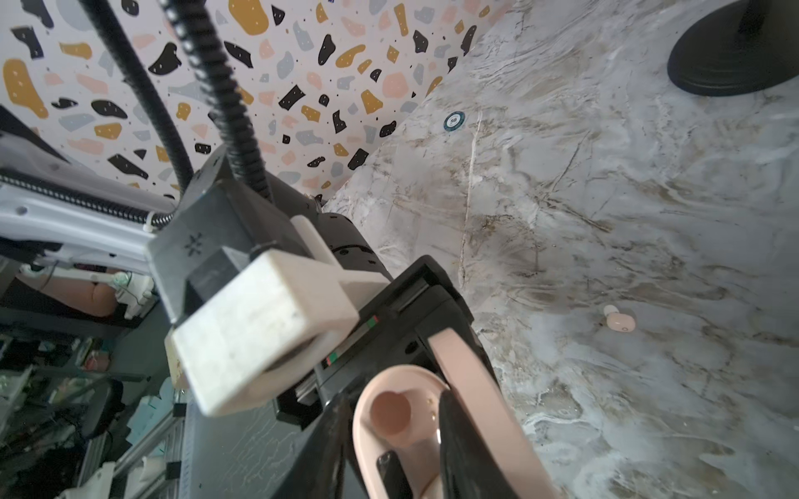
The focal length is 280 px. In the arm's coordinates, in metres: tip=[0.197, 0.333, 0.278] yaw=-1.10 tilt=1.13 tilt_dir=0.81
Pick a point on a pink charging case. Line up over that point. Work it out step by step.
Pink charging case: pixel (404, 417)
Where the gripper would land: (390, 406)
Offset right in the picture ≈ 0.002 m
Offset up in the picture ≈ -0.002 m
Picture right, in the arm's axes = (cos(yaw), sin(yaw)) = (cos(-1.10), sin(-1.10)) = (0.454, -0.891)
Picture up, in the arm's axes = (-sin(yaw), cos(yaw)) = (0.891, 0.454)
Move = offset right · picture right + offset up · picture up = 0.002 · (0.454, -0.891) + (-0.002) · (0.891, 0.454) = (-0.001, -0.003) m
Target = tip + move = (0.197, 0.333) + (-0.001, -0.003) = (0.196, 0.330) m
Distance to move = √((-0.001)² + (-0.003)²) = 0.003 m
Already lined up (within 0.02 m)? 0.003 < 0.02, so yes
